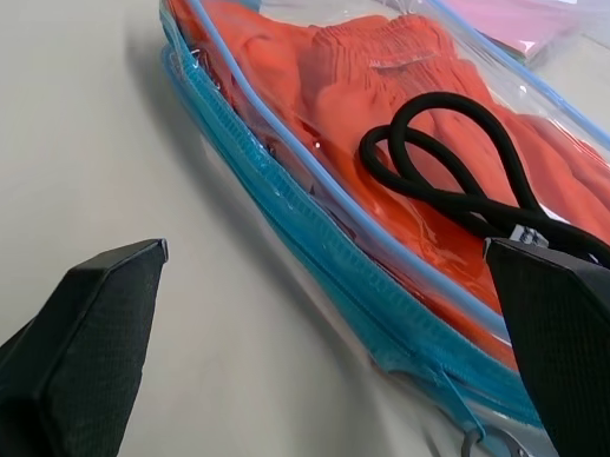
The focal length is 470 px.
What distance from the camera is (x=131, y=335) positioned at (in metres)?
0.081

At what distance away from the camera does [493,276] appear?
0.100m

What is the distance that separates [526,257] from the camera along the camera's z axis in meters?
0.087

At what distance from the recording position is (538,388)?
0.270 ft

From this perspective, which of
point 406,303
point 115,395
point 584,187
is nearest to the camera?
point 115,395

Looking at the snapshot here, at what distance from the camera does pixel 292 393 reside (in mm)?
129

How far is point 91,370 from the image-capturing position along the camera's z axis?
65 mm

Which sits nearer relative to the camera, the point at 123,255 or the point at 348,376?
the point at 123,255

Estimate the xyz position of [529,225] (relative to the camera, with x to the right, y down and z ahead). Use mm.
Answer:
(62, -1, 130)

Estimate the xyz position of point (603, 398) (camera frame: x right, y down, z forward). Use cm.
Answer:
(4.1, 2.4, 6.6)

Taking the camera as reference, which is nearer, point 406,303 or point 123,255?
point 123,255

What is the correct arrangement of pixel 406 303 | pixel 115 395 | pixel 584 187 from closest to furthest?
pixel 115 395 → pixel 406 303 → pixel 584 187

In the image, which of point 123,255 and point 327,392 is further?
point 327,392

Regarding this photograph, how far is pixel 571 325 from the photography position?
0.239 feet

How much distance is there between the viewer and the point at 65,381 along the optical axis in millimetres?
59

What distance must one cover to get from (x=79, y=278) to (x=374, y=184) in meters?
0.099

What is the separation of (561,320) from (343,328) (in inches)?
3.12

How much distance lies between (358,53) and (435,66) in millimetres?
38

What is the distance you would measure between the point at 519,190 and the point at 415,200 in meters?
0.030

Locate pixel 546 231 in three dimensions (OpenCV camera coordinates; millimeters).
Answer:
(67, 1, 131)

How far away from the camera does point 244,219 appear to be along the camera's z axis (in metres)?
0.169

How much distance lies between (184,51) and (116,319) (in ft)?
0.399

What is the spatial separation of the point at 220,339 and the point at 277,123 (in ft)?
0.224
